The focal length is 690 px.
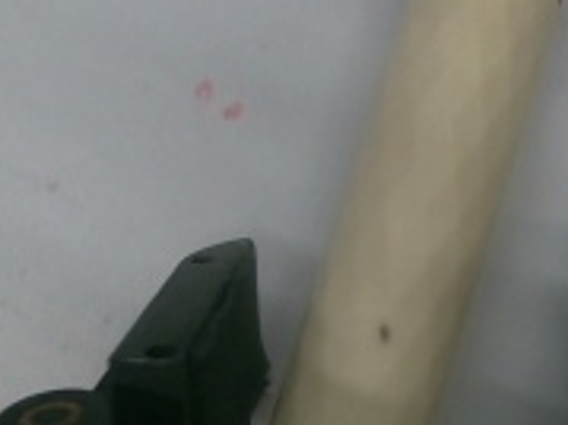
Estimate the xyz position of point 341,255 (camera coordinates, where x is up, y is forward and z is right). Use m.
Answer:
(-0.006, 0.088, 0.007)

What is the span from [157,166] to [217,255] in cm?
3.7

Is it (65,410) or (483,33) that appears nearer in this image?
(65,410)

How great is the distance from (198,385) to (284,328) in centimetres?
4.3

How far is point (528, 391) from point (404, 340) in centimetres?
3.4

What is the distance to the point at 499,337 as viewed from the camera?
0.349 feet

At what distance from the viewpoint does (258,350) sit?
0.289 feet

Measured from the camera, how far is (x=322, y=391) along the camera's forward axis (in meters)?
0.09

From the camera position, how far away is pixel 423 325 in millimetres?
84

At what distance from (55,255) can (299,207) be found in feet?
0.13

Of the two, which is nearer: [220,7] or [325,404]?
[325,404]

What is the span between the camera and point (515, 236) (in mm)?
111

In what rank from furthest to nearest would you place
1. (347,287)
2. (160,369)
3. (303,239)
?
(303,239) > (347,287) > (160,369)

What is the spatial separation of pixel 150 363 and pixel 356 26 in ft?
0.26

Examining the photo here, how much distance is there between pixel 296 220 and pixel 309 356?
37mm

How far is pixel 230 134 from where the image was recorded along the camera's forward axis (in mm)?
121

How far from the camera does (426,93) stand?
0.332 feet

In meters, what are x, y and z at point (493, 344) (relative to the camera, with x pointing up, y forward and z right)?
(-0.021, 0.106, 0.034)

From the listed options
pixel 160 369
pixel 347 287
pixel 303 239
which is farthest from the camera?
pixel 303 239

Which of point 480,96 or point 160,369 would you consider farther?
point 480,96

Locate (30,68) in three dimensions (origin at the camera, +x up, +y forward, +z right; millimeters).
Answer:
(25, 129, -43)

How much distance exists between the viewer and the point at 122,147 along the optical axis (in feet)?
0.40

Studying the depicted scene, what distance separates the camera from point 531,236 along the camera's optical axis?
11.0cm
